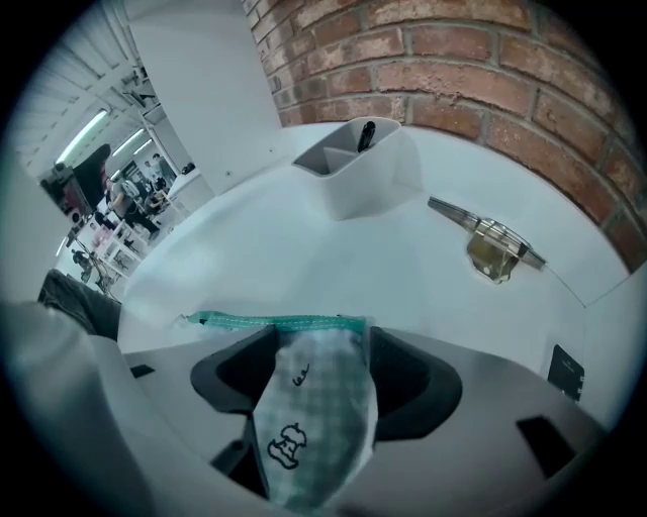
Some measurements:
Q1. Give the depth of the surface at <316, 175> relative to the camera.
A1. Approximately 14.0 centimetres.

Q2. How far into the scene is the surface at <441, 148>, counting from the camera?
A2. Maybe 12.8 centimetres.

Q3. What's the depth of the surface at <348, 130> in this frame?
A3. About 18.7 centimetres from the camera.

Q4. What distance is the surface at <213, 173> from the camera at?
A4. I'd say 29.3 centimetres.

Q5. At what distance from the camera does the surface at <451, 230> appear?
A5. It's roughly 14.0 centimetres from the lens.

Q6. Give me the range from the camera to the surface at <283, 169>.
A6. 32.1 centimetres.

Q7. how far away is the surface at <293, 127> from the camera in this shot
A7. 29.1 centimetres or so.

